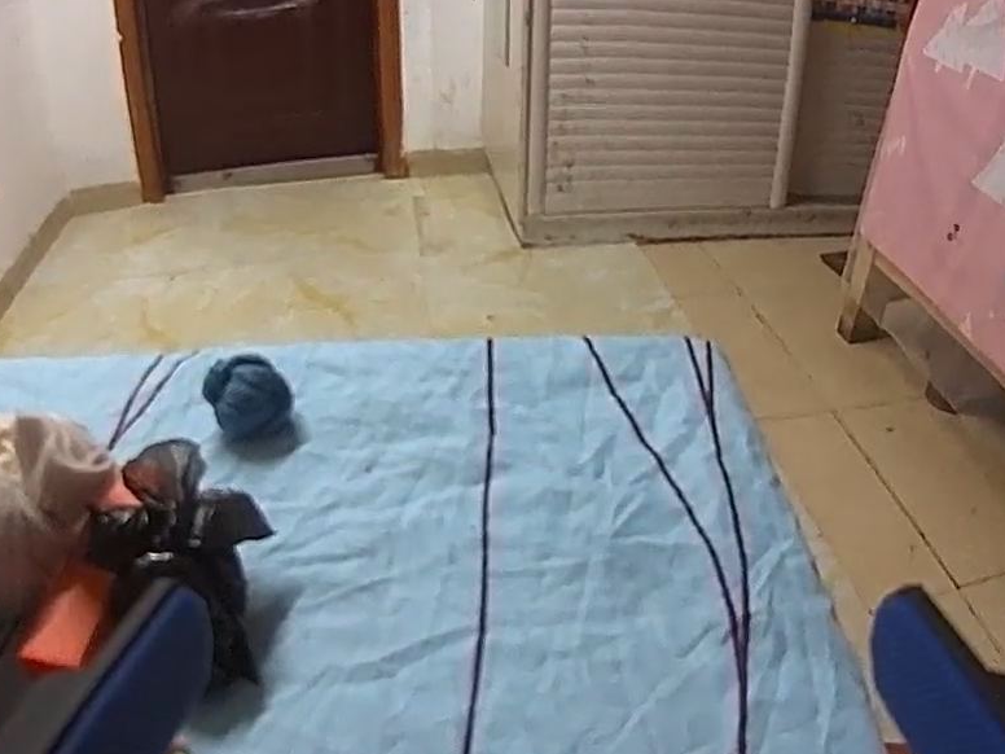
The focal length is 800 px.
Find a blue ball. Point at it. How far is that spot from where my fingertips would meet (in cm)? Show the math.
Where the fingertips would meet: at (543, 598), depth ≈ 12.9 cm
Blue ball: at (246, 394), depth ≈ 30.3 cm
Forward = object depth - fingertip depth = 30.3 - 12.9 = 17.4 cm
Right of the fingertips ≈ -11.6 cm
Down from the fingertips ≈ -3.0 cm
Total distance = √(forward² + right² + down²) = √(17.4² + (-11.6)² + (-3.0)²) = 21.1 cm
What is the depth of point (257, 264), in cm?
201.5
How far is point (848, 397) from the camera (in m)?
1.62
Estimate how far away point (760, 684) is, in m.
0.23
